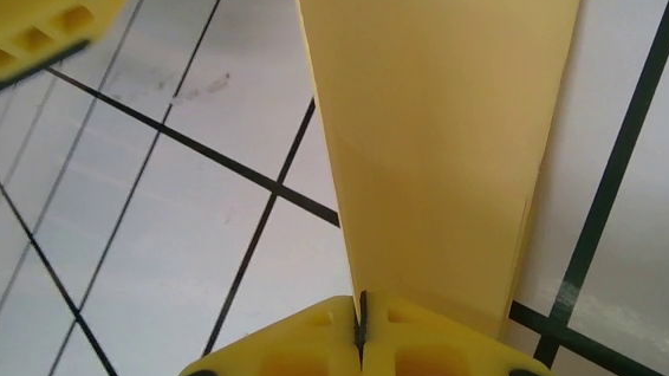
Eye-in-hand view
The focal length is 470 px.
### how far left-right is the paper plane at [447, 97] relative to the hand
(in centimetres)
Probably 2.4 centimetres right.

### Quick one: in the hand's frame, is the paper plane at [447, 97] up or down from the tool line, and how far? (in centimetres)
Move 2.7 centimetres up.

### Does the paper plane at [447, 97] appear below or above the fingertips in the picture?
In the picture, the paper plane at [447, 97] is above the fingertips.

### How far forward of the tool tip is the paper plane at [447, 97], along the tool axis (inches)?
Around 2.1 inches forward.

